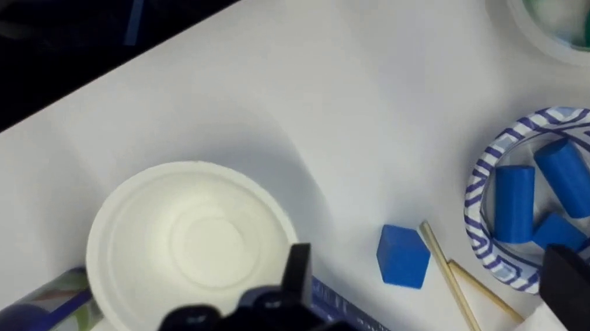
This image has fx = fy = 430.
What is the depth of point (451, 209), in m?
0.370
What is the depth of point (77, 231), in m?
0.362
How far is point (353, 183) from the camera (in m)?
0.362
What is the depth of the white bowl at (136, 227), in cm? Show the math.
Real size ≈ 14.8 cm
Edge pixels: (90, 285), (275, 200)
Apparent size = √((275 - 90)² + (285 - 200)²) = 204 px
Distance = focal length × real size / apparent size = 430 × 14.8 / 204 = 31.2 cm
